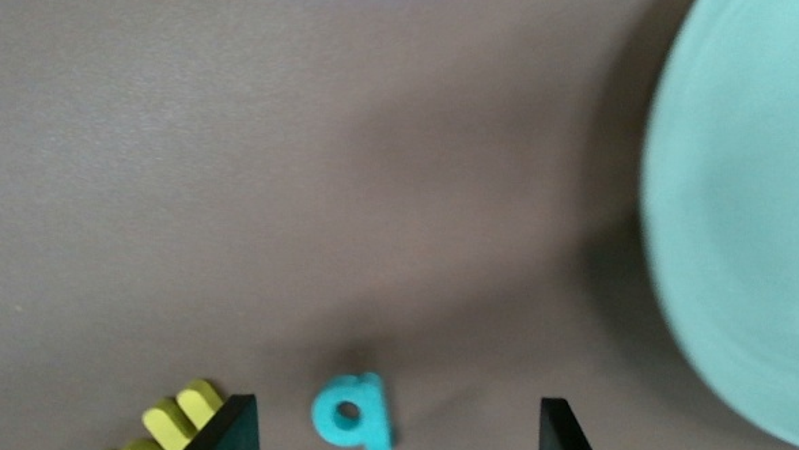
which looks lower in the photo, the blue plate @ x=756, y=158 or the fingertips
The fingertips.

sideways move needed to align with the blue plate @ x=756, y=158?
0.115 m right.

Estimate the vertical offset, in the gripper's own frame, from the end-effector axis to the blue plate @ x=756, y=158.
0.079 m up.

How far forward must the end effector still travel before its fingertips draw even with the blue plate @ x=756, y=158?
0.015 m.

